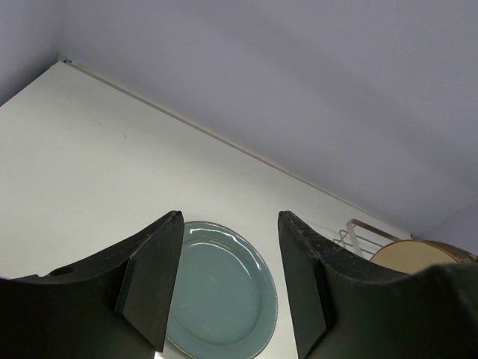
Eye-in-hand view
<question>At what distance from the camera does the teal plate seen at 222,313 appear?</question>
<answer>roughly 40.5 centimeters</answer>
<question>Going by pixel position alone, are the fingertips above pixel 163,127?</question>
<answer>no</answer>
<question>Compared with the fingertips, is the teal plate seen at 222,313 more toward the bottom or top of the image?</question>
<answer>bottom</answer>
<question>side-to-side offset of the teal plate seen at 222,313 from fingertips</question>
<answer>left by 1.9 centimeters</answer>
